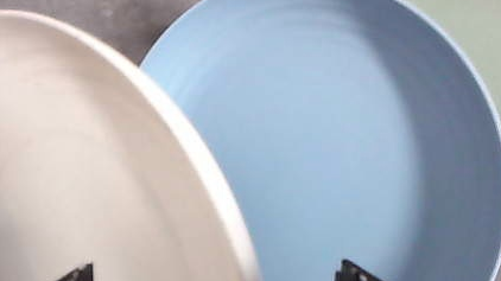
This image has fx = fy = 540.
Operator: Suppose the yellow plate at (31, 195) moved straight down the image without any sideways drift. Would it end up in the left half of the frame?
Robot: yes
Operator: To move the blue plate at (350, 148) farther from the middle of the picture, which way would it have to go, right or left?
Robot: right
